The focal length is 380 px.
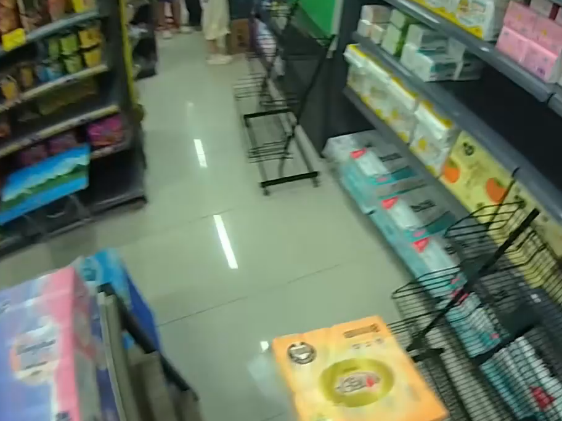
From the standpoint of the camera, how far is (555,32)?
82.6 cm

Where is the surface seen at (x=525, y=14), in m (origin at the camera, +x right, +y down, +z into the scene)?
(0.711, -0.648, 0.891)

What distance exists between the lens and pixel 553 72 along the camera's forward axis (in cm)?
88.4

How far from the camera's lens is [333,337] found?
0.71 m

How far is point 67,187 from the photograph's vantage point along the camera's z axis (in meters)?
1.90

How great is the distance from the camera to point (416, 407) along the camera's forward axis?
570mm

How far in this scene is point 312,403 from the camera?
571mm

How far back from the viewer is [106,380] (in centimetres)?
65.4

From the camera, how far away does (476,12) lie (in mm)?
1108

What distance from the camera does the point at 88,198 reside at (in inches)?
88.90
